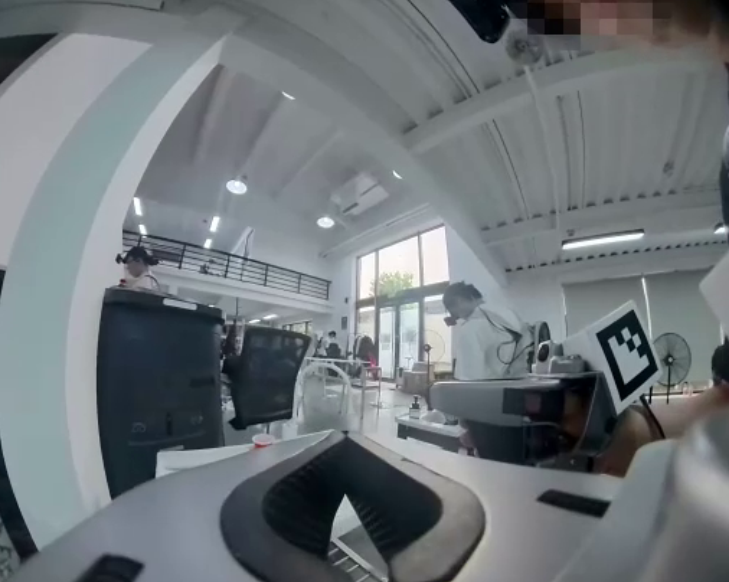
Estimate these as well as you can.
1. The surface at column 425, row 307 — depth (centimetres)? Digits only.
546.8
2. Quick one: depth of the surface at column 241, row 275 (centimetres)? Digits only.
575.4
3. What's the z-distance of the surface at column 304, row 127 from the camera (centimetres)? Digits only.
398.3
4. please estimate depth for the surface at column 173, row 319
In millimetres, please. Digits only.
625
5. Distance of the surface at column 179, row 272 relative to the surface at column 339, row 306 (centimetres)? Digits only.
474.3
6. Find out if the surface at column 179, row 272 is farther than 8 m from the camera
No.
